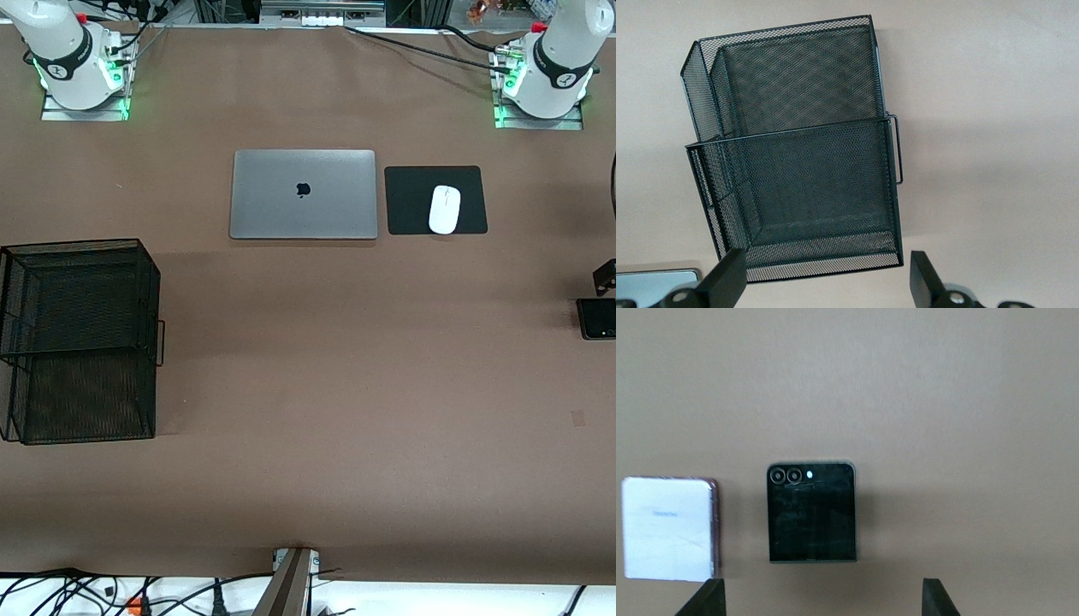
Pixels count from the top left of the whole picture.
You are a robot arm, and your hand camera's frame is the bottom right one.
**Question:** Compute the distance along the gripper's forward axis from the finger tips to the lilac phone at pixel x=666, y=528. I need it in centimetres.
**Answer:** Roughly 10.5cm.

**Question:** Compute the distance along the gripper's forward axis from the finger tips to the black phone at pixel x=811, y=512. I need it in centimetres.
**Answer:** Roughly 10.4cm.

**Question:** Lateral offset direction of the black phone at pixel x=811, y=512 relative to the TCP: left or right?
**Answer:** Left for the black phone at pixel x=811, y=512.

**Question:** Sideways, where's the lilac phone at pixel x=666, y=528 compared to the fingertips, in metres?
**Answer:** Roughly 0.135m to the left for the lilac phone at pixel x=666, y=528.

